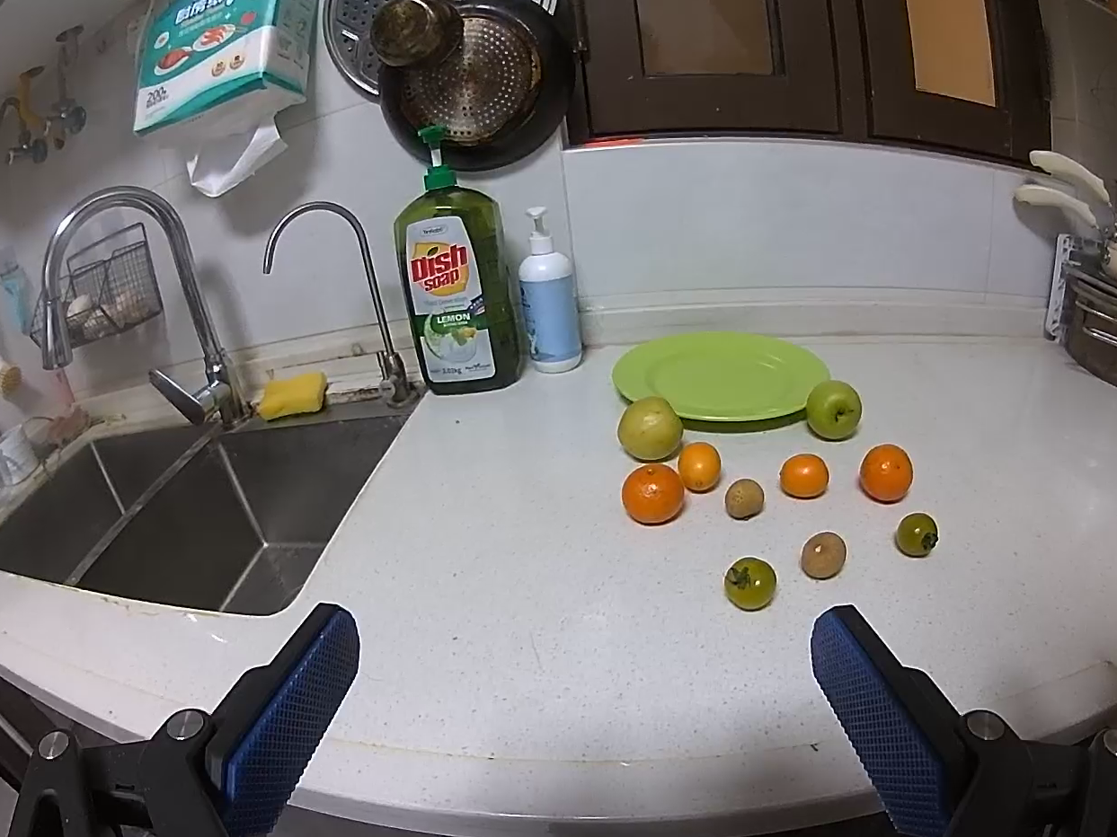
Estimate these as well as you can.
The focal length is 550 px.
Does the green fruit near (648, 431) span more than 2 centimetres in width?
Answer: yes
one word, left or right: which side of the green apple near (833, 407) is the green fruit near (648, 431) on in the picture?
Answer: left
